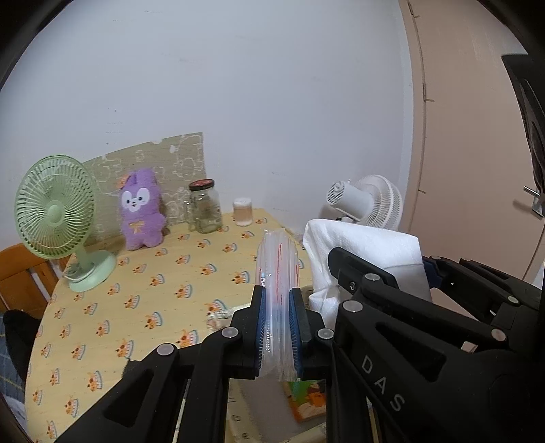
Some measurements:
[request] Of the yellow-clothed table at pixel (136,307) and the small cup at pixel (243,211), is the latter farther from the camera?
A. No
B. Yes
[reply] B
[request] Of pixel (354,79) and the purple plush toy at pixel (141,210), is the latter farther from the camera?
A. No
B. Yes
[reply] A
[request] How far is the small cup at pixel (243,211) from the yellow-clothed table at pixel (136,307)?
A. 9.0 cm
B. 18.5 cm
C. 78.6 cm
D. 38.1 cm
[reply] D
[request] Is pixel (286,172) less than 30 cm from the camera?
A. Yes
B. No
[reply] B
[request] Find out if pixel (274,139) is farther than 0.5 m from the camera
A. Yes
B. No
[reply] A
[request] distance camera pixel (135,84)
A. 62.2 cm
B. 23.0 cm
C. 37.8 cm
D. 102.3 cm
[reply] C
